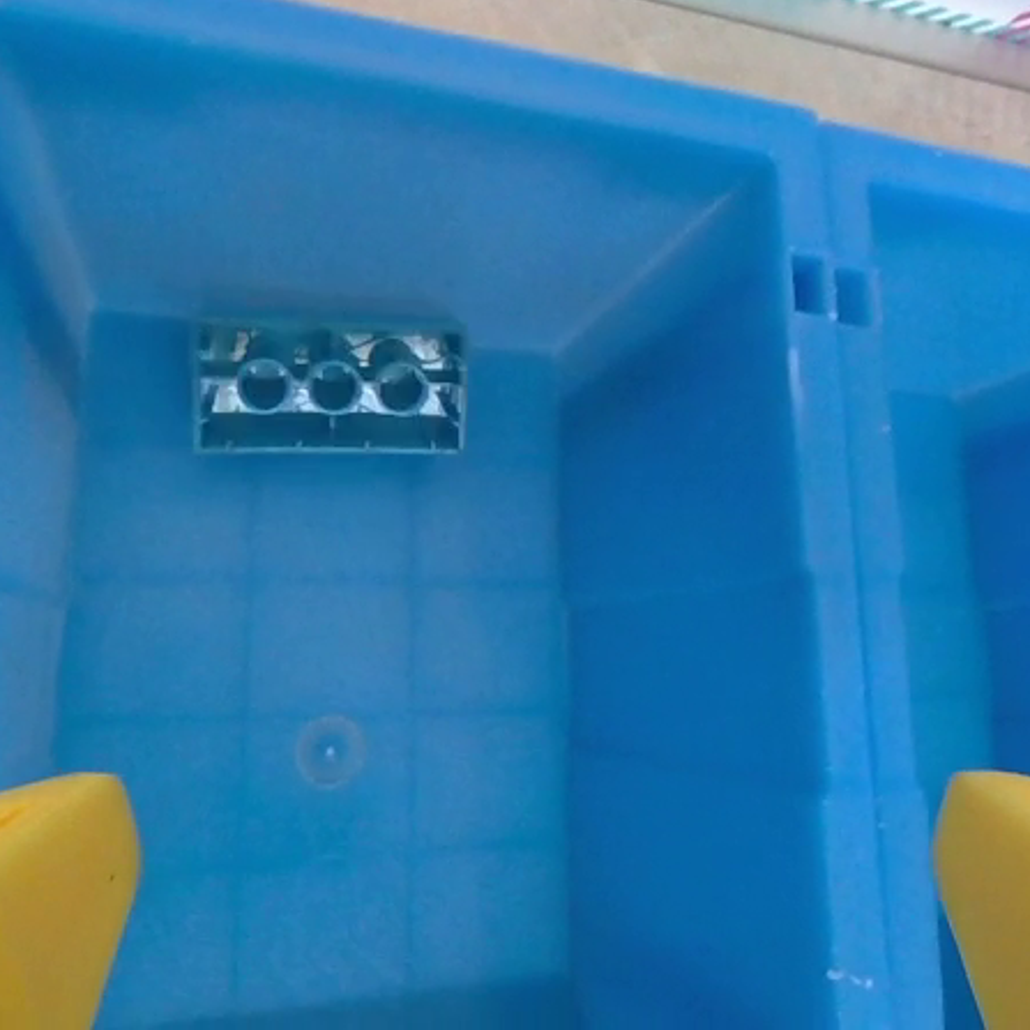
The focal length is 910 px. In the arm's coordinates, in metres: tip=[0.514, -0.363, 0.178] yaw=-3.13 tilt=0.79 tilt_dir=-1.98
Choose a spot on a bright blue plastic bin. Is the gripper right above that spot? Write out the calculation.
Bright blue plastic bin: at (678, 503)
Going straight down, the gripper lands at: (312, 758)
Offset right in the image ≈ 0.064 m
Offset up in the image ≈ 0.054 m
Image right, in the arm's axes = (cos(yaw), sin(yaw)) = (cos(-3.13), sin(-3.13)) = (-1.000, -0.012)
Image up, in the arm's axes = (-sin(yaw), cos(yaw)) = (0.012, -1.000)
Move = offset right · image right + offset up · image up = 0.064 · (-1.000, -0.012) + 0.054 · (0.012, -1.000) = (-0.063, -0.055) m
New position = tip + move = (0.514, -0.363) + (-0.063, -0.055) = (0.451, -0.418) m
Length of the move = √((-0.063)² + (-0.055)²) = 0.084 m
Lined up (within 0.02 m)? 0.084 ≥ 0.02, so no
